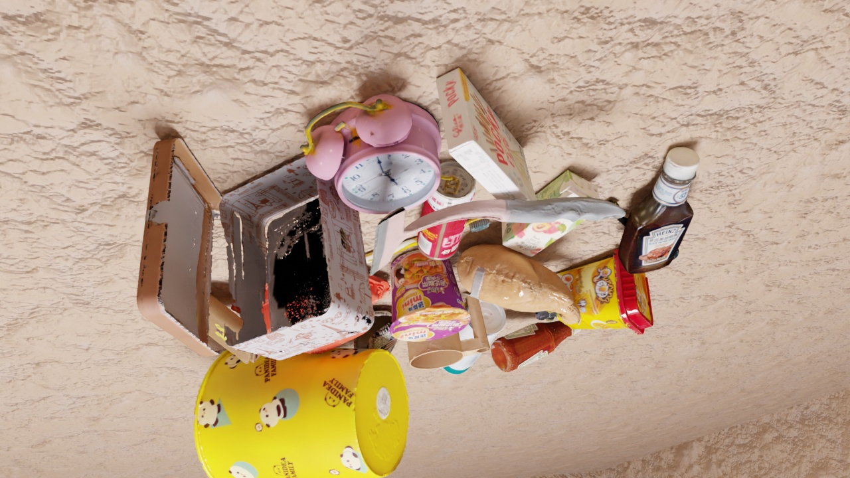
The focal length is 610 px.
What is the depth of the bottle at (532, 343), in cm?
106.3
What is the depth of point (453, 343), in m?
0.897
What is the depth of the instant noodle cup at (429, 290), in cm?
83.1
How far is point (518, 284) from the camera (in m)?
0.801
